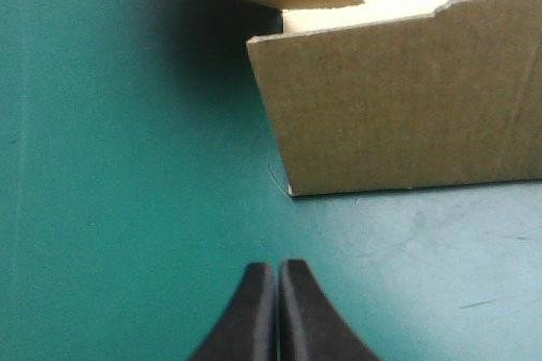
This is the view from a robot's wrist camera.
right shift needed to reach the box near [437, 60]? (Y/N)
Answer: Y
So how far away from us is the box in this picture, in centimeters? Answer in a sentence.
Answer: The box appears at a camera distance of 16.7cm.
Does pointing the jaws straight at the box require an upward or a downward shift in the gripper camera image? Answer in a sentence.
Answer: In the camera picture, the jaws need to travel toward the box by going up.
